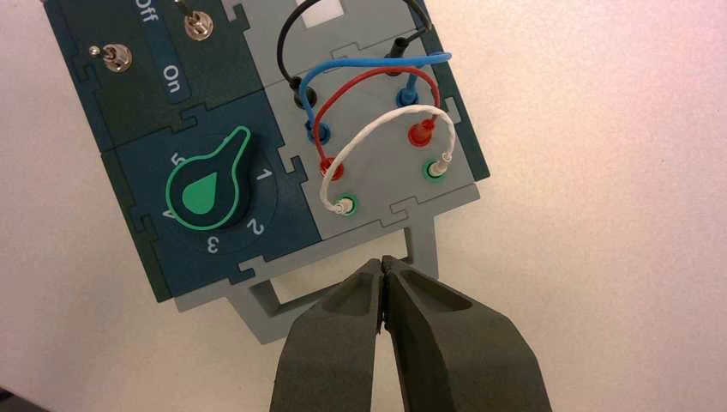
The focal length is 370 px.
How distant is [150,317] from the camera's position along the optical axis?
313mm

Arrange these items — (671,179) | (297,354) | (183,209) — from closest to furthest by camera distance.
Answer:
1. (297,354)
2. (183,209)
3. (671,179)

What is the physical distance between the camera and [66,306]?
1.034ft

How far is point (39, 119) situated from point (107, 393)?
24.5 cm

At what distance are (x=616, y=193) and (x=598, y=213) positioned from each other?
0.85 inches

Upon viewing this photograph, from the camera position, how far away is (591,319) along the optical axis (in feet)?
0.994

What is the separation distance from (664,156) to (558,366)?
194 mm

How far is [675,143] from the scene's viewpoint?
0.965 ft

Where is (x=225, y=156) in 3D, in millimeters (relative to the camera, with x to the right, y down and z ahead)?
(-74, -29, 204)

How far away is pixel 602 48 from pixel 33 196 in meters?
0.495

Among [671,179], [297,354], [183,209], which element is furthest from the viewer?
[671,179]

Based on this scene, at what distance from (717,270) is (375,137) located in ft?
1.007

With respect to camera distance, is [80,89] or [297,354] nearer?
[297,354]

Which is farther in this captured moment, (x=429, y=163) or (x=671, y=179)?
(x=671, y=179)

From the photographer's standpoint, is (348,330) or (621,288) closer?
(348,330)

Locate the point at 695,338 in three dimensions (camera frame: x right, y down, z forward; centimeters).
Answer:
(27.8, 10.8, 29.9)

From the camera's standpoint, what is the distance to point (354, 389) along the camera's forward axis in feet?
0.227

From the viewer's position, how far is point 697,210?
0.295 meters

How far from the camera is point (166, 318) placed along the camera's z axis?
0.312 metres

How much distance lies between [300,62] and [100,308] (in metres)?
0.274

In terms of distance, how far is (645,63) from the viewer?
0.956 ft

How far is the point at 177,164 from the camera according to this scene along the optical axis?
0.737ft

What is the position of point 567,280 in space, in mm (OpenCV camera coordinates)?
(175, 61, 304)
